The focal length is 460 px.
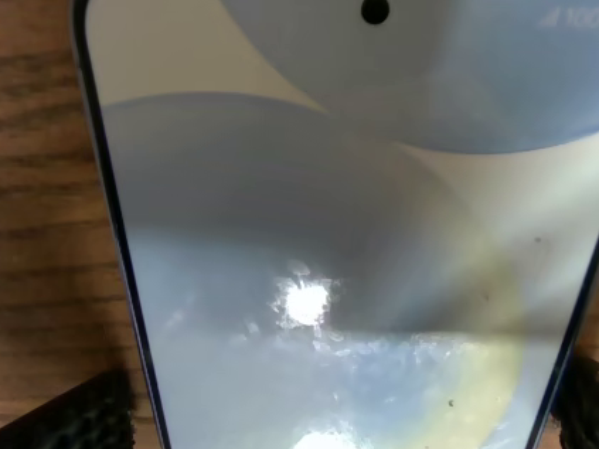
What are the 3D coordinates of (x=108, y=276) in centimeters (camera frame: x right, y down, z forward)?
(-3.4, 1.0, 8.5)

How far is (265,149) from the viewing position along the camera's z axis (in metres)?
0.065

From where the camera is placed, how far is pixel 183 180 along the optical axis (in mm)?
68

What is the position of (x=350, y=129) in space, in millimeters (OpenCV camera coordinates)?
(7, -13, 62)

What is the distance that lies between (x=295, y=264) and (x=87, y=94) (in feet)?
0.122

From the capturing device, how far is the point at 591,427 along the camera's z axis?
7.4 cm

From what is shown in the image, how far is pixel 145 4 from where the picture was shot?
5.7 cm

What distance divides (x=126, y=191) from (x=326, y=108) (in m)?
0.032

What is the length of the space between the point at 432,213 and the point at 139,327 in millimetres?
53

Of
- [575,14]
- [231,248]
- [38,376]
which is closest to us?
[575,14]

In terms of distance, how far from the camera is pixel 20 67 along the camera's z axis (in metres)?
0.069

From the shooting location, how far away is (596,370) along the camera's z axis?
85 mm

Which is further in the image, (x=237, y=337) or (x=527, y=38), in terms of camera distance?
(x=237, y=337)

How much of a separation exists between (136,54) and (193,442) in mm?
75

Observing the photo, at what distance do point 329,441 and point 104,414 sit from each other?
1.71 inches

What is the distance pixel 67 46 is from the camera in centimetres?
6.8

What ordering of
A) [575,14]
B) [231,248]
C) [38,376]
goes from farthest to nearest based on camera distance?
1. [38,376]
2. [231,248]
3. [575,14]

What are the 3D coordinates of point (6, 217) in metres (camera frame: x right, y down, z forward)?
(-0.050, -0.001, 0.081)

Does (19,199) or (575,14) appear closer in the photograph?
(575,14)

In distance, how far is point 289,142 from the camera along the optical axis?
0.064 m

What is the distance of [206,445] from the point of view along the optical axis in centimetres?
9.4

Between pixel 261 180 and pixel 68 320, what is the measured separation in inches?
2.03

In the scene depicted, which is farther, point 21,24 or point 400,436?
point 400,436
